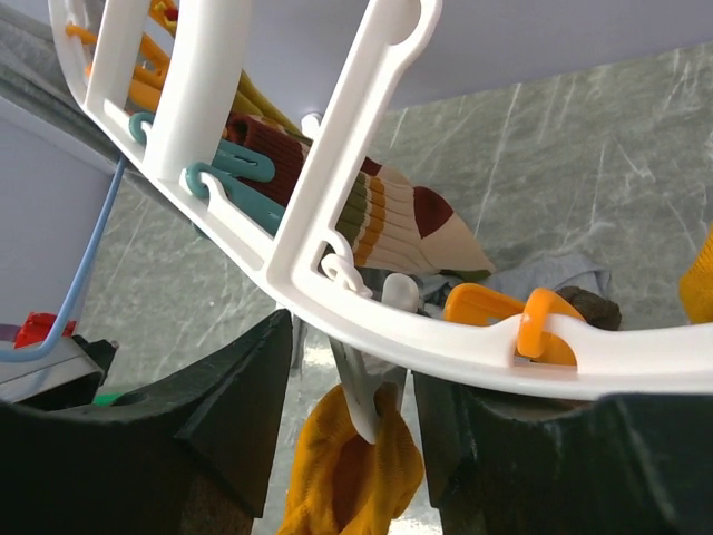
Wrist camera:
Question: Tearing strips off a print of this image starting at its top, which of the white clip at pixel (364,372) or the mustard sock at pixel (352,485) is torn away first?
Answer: The white clip.

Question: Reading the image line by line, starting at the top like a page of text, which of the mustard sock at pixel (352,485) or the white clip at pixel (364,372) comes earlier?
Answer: The white clip.

